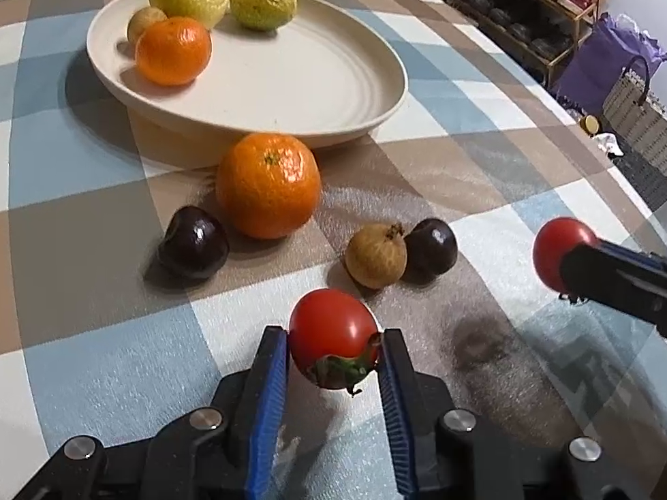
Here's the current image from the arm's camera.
Query: Splitting the picture with one vertical line so the large orange at <269, 194> and the dark round fruit at <432, 248> land on different sides, which side gets the dark round fruit at <432, 248>: right or left?
Result: right
Query: Which direction, left or right from the camera's perspective, does the large orange at <269, 194> travel if someone pushes it directly toward the dark round fruit at <432, 248>?
Result: right
Query: Pulled directly away from the camera, would the red tomato at <334, 337> lead the way ahead of the small brownish fruit at <144, 24>?
Result: no
Query: Turn the photo upside down with a half-turn. Is the small brownish fruit at <144, 24> then to the left or right of the small tan fruit at <376, 255>?
Result: right
Query: If the image is read out row by row starting from the top, is the red tomato at <334, 337> reached after the dark round fruit at <432, 248>?
Result: yes
Query: To stretch a string straight from the camera to one object, which needs the longer string, the red tomato at <334, 337> or the small brownish fruit at <144, 24>?
Result: the small brownish fruit
